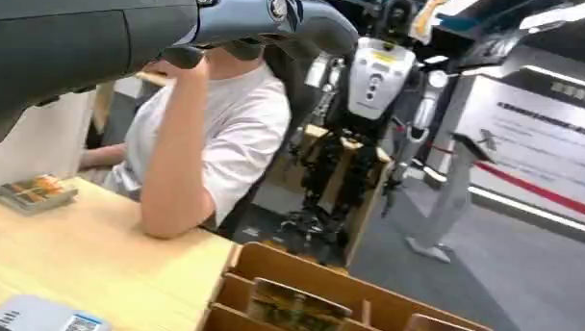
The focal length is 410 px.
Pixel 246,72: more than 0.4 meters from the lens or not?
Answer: Yes
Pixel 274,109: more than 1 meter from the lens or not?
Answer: No
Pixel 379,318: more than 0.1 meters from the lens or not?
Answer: Yes
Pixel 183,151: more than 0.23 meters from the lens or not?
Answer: Yes
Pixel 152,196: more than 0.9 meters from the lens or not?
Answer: No
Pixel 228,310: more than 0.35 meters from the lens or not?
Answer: No
